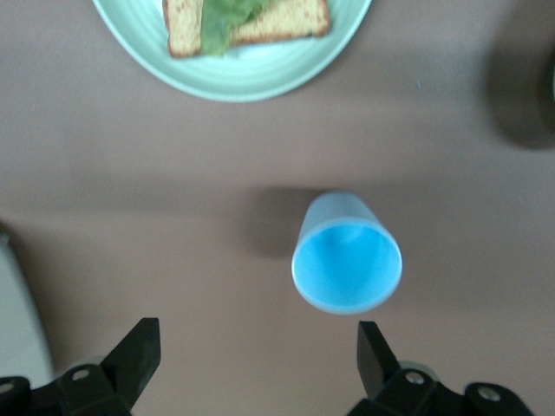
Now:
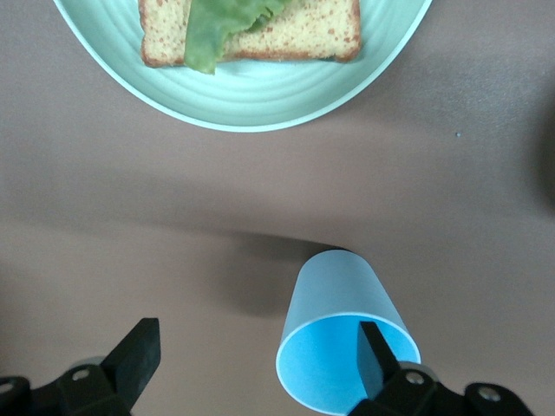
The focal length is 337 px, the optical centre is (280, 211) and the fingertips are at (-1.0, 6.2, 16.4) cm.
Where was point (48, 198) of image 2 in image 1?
[102, 177]
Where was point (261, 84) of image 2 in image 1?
[258, 63]
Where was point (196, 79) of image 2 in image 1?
[209, 65]
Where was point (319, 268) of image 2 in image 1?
[320, 203]
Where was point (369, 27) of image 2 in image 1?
[335, 9]
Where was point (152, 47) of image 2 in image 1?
[175, 43]
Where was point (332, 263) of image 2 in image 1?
[330, 198]
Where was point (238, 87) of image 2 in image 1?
[241, 67]
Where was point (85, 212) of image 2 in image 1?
[130, 186]
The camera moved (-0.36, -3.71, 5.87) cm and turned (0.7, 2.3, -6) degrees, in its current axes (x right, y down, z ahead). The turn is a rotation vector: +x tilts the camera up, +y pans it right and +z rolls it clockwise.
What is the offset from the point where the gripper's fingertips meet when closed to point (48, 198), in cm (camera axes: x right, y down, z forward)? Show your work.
Same point in image 1: (102, 177)
Lens distortion: small
Corrected for the turn = (102, 177) rotated by (-0.7, -2.3, 6) degrees = (89, 161)
Shift in x = 89 - 48 = 41 px
Pixels from centre = 89 - 280 = -191 px
Depth = (focal length * move right - pixels from centre * move ahead) / shift = (337 * (-0.36) - (-191) * 5.87) / 41 = (-121.32 - (-1121.17)) / 41 = 999.85 / 41 = 24.4 cm
Right of the camera = (x - centre x) * depth / focal length = (48 - 280) * 24.4 / 337 = -16.8 cm
Down from the camera = (y - centre y) * depth / focal length = (198 - 211) * 24.4 / 337 = -0.9 cm
From the fingertips = (right, down, depth) - fingertips = (-16.8, -0.9, 24.4) - (-1.0, 6.2, 16.4) = (-15.8, -7.1, 8.0) cm
Would closing now pinch that exact spot? no
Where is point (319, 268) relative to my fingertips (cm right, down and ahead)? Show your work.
Same point in image 1: (320, 203)
Lens distortion: small
Corrected for the turn = (320, 203) rotated by (-0.7, -2.3, 6) degrees = (307, 211)
Shift in y = 211 - 268 = -57 px
Pixels from centre = 211 - 211 = 0 px
Depth = (focal length * move down - pixels from centre * move ahead) / shift = (337 * (-3.71) - 0 * 5.87) / (-57) = (-1250.27 - 0) / (-57) = -1250.27 / (-57) = 21.9 cm
Right of the camera = (x - centre x) * depth / focal length = (319 - 280) * 21.9 / 337 = 2.5 cm
Down from the camera = (y - centre y) * depth / focal length = (268 - 211) * 21.9 / 337 = 3.7 cm
From the fingertips = (right, down, depth) - fingertips = (2.5, 3.7, 21.9) - (-1.0, 6.2, 16.4) = (3.5, -2.5, 5.5) cm
Would closing now pinch that exact spot? no
